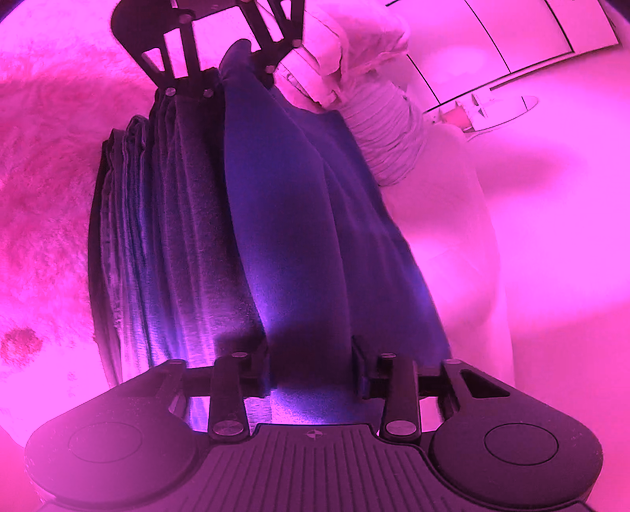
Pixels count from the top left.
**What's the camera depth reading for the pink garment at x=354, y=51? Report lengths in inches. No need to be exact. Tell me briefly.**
Estimated at 24 inches.

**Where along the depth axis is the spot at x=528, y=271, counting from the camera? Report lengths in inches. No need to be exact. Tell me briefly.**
22 inches.

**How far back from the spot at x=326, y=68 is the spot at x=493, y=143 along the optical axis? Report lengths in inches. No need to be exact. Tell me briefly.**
16 inches behind.

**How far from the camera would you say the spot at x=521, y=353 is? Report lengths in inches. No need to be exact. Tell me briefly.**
17 inches.

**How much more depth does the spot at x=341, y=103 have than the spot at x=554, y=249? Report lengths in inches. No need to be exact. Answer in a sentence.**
The spot at x=341, y=103 is 6 inches farther back.

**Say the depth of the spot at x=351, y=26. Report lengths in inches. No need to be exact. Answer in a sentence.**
I'd say 22 inches.

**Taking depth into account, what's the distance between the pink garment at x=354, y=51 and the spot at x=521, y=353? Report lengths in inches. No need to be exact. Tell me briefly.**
~31 inches

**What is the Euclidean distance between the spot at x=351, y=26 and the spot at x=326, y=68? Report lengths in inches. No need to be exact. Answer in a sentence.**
I'd say 6 inches.

